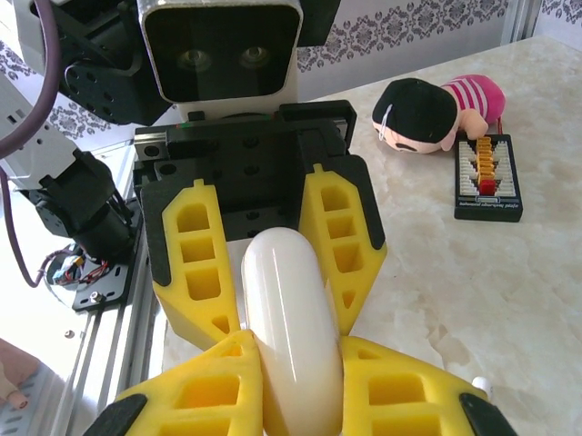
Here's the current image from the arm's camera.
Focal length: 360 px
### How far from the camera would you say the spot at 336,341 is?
8.4 cm

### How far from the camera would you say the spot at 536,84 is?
56.0 cm

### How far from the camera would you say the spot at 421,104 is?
43.7 cm

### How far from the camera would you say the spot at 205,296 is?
12.3 cm

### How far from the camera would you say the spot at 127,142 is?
73.0 cm

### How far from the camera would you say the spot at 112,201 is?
47.4 cm

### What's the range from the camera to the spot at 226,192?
16.5 cm

